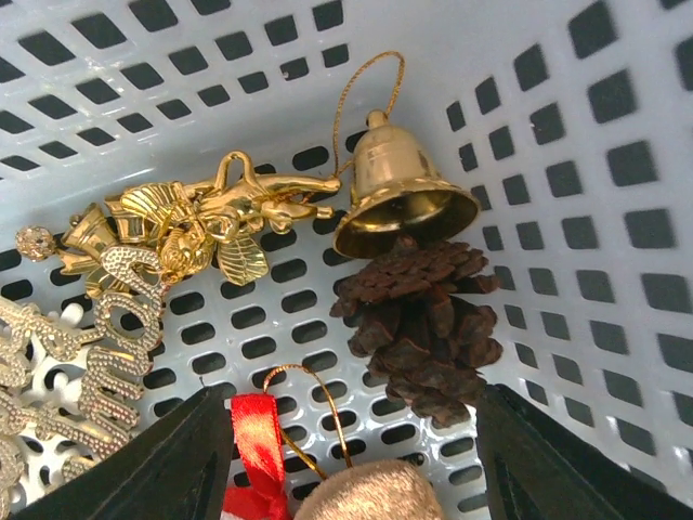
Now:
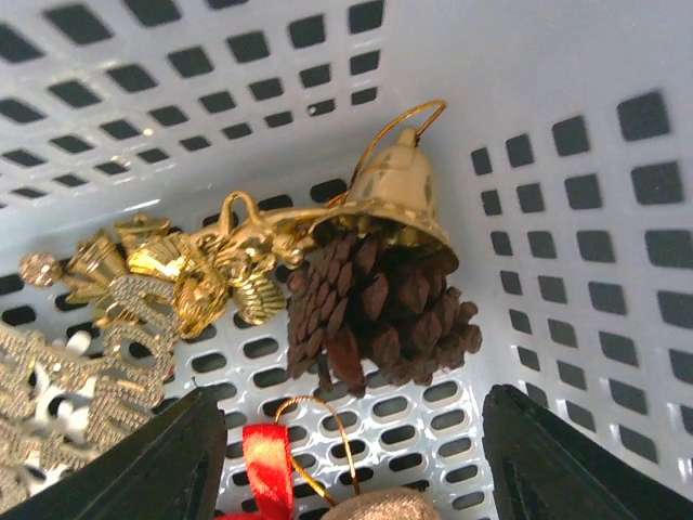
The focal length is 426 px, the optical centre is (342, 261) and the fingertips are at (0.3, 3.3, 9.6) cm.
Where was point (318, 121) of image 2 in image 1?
[294, 86]
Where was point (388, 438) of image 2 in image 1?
[378, 409]
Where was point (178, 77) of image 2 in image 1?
[145, 30]
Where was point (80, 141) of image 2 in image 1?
[60, 103]
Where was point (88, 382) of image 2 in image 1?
[80, 352]
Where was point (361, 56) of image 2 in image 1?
[323, 7]
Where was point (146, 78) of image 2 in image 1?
[115, 30]
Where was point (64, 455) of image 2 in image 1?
[58, 426]
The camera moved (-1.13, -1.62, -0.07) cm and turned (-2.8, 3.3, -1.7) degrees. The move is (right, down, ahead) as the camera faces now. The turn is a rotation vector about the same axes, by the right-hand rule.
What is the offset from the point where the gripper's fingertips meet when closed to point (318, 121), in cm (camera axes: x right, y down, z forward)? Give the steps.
In image 1: (294, 86)
Lens distortion: small
Without the rotation = (294, 86) rotated by (2.8, -3.3, 1.7) degrees = (273, 58)
Parallax in y = 58 − 121 = -63 px
Pixels from centre = 58 − 261 = -203 px
Depth = (focal length × move down − pixels from centre × move ahead) ÷ parallax = (426 × (-1.62) − (-203) × (-0.07)) ÷ (-63) = (-690.12 − 14.21) ÷ (-63) = -704.33 ÷ (-63) = 11.2 cm
Right of the camera = (x − centre x) × depth ÷ focal length = (318 − 342) × 11.2 ÷ 426 = -0.6 cm
Down from the camera = (y − centre y) × depth ÷ focal length = (121 − 261) × 11.2 ÷ 426 = -3.7 cm
Offset = (right, down, depth) − fingertips = (-0.6, -3.7, 11.2) − (0.3, 3.3, 9.6) = (-0.9, -7.0, 1.6) cm
Between the fingers? no
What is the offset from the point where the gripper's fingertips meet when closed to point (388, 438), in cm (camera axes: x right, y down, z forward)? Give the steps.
In image 1: (378, 409)
Lens distortion: small
Without the rotation = (378, 409) rotated by (2.8, -3.3, 1.7) degrees = (349, 386)
Parallax in y = 386 − 438 = -52 px
Pixels from centre = 386 − 261 = 125 px
Depth = (focal length × move down − pixels from centre × move ahead) ÷ parallax = (426 × (-1.62) − 125 × (-0.07)) ÷ (-52) = (-690.12 − (-8.75)) ÷ (-52) = -681.37 ÷ (-52) = 13.1 cm
Right of the camera = (x − centre x) × depth ÷ focal length = (388 − 342) × 13.1 ÷ 426 = 1.4 cm
Down from the camera = (y − centre y) × depth ÷ focal length = (438 − 261) × 13.1 ÷ 426 = 5.4 cm
Offset = (right, down, depth) − fingertips = (1.4, 5.4, 13.1) − (0.3, 3.3, 9.6) = (1.1, 2.1, 3.5) cm
Between the fingers? no
